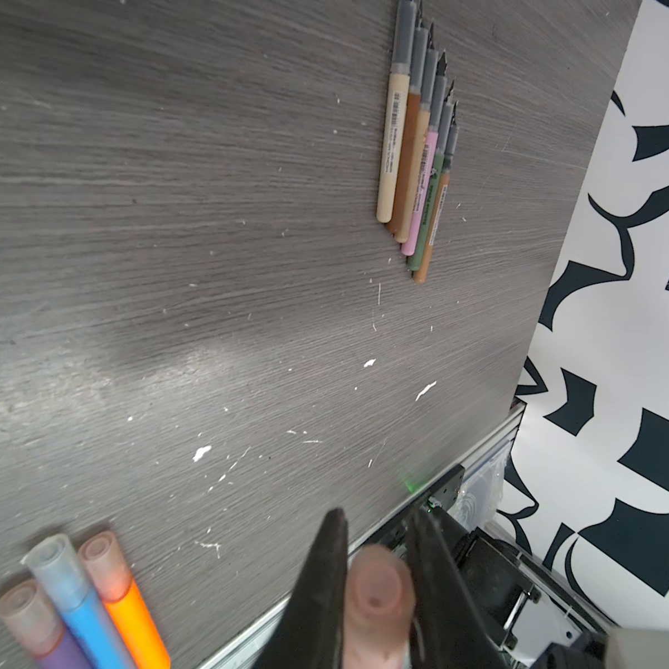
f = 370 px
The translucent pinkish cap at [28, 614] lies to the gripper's left.
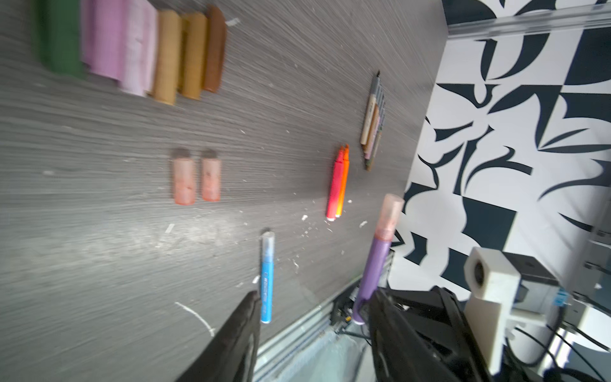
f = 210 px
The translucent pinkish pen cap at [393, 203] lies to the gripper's right.
